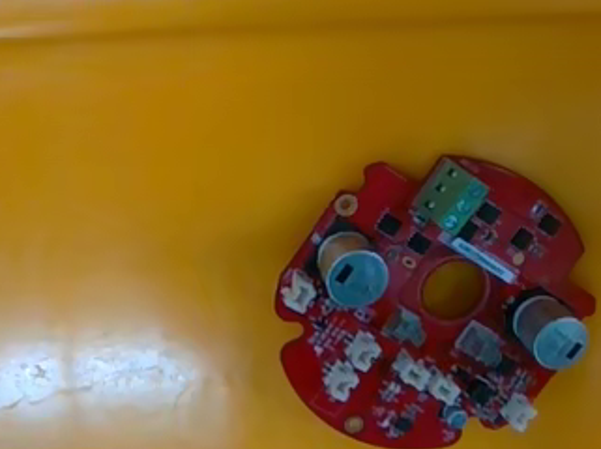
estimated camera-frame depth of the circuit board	21.2 cm
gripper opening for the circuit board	8.7 cm
